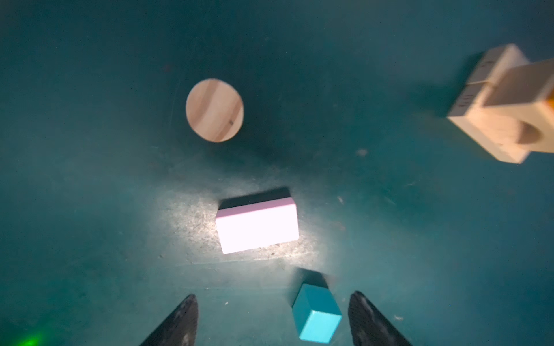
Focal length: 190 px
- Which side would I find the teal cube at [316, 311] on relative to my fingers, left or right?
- right
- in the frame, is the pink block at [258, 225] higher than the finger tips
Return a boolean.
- true
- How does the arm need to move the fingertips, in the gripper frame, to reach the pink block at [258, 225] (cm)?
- 0.9 cm left, 0.2 cm up, 5.5 cm forward
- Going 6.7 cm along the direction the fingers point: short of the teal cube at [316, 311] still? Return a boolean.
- false
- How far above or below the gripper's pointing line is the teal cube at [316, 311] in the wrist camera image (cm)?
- 6.6 cm down
